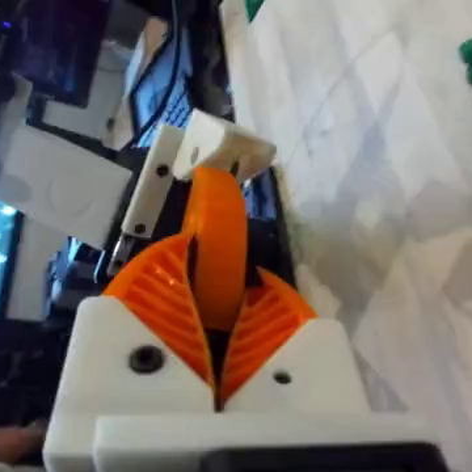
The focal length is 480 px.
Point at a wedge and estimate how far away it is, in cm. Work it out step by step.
Position in the image: (216, 249)
Edge pixels: (189, 249), (247, 249)
Size in the image = 247 - 189 = 58 px
Physical size ≈ 2.2 cm
Depth = focal length * physical size / size in the image = 480 * 2.2 / 58 = 18.2 cm
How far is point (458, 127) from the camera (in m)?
0.317
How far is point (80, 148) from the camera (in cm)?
31.4
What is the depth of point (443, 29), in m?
0.345
